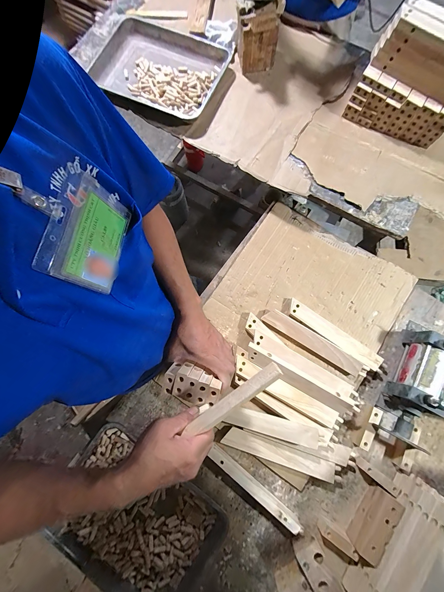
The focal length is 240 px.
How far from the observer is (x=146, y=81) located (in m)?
0.75

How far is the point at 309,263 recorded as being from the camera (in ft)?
2.37

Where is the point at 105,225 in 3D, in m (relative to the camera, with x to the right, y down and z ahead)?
(-0.123, -0.075, 0.252)

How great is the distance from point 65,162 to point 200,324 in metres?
0.32

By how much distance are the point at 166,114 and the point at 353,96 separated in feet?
1.76

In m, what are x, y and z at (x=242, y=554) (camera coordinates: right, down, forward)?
(0.052, 0.637, 0.590)

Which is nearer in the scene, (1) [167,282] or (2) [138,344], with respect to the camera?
(2) [138,344]

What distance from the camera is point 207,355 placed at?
43.9 centimetres

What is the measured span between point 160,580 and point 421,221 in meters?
1.91

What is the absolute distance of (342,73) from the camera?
71.6cm

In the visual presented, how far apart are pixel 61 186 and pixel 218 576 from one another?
0.89 m

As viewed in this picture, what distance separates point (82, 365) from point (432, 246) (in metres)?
1.78

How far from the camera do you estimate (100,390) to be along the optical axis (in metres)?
0.41

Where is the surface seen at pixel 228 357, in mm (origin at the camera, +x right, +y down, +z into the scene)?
(12, 120, 470)

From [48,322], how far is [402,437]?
75.1 centimetres

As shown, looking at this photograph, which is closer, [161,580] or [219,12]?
[161,580]

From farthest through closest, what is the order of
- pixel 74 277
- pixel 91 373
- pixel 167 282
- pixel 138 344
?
pixel 167 282 → pixel 138 344 → pixel 91 373 → pixel 74 277

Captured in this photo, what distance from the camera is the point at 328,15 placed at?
75.3 centimetres

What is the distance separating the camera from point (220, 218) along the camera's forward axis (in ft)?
5.08

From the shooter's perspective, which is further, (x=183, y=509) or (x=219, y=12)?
(x=219, y=12)

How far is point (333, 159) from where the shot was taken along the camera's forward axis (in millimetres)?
702

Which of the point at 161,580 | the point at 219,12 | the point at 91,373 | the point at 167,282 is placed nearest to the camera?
the point at 91,373

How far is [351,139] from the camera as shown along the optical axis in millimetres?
713
